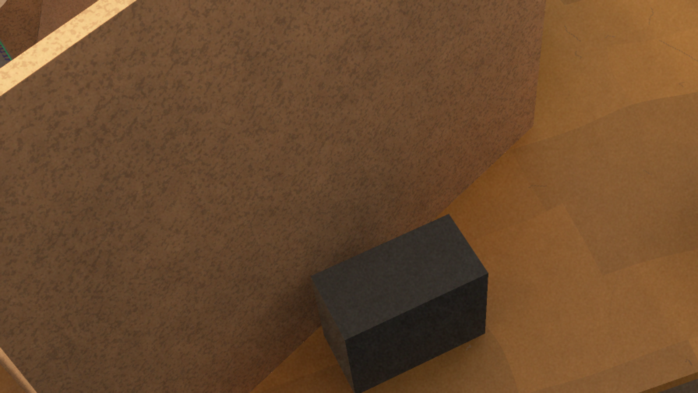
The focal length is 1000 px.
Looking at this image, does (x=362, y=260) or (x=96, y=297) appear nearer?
(x=96, y=297)

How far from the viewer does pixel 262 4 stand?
0.290 m

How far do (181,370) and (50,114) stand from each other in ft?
0.488

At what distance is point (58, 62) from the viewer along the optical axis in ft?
0.803

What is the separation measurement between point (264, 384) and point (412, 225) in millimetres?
98

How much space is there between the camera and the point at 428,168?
43.4 cm

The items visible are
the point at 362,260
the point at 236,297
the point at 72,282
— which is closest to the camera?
the point at 72,282

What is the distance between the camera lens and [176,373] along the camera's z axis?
372 mm

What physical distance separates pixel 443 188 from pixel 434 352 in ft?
0.257

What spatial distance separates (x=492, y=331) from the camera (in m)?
0.434

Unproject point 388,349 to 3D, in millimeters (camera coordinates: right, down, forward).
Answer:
(16, 62, 403)

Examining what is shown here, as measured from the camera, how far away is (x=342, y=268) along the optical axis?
399 mm

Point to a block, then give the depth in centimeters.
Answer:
(402, 302), 38.8 centimeters

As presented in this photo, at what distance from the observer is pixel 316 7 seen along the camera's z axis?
310 millimetres

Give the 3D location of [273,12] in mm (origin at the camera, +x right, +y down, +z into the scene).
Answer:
(-23, -55, 296)

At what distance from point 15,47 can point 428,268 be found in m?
0.294

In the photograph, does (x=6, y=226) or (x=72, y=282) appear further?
(x=72, y=282)

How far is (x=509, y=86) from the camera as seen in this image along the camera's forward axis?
1.479ft
